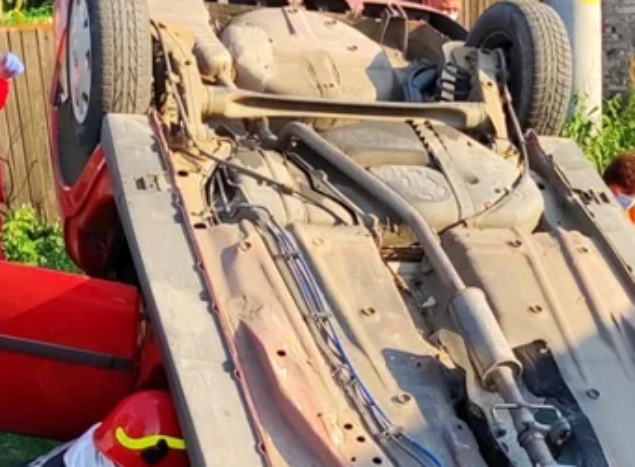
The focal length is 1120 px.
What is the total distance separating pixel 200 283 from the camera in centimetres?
301

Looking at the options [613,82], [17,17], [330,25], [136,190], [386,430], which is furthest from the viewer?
[613,82]

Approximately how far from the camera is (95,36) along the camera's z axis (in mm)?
3640

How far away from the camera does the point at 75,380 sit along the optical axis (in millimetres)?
3386

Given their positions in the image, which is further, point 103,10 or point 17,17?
point 17,17

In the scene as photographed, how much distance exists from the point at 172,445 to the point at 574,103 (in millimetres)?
4650

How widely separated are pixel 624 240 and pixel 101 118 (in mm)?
1741

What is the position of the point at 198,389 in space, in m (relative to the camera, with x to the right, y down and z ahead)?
(-0.29, 0.38, 2.70)

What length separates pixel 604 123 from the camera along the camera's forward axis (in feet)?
25.7

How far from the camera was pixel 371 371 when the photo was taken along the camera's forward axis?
9.39ft

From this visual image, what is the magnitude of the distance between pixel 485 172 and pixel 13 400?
5.46 feet

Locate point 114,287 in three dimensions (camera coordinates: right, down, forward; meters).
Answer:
(-0.62, 0.16, 3.39)

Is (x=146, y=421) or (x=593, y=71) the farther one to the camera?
(x=593, y=71)

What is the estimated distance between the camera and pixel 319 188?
11.3 feet

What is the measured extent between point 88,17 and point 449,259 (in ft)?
4.80

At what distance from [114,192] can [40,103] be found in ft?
12.2

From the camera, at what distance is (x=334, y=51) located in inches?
170

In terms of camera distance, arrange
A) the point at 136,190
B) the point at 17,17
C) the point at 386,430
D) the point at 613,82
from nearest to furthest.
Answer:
the point at 386,430, the point at 136,190, the point at 17,17, the point at 613,82

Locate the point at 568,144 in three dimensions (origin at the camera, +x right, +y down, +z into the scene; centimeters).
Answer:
(90, -32, 403)

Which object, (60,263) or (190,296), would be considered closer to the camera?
(190,296)

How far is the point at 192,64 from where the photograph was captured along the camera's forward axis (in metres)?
3.78

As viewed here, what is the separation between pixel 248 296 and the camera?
2.98 metres

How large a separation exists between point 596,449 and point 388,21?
247cm
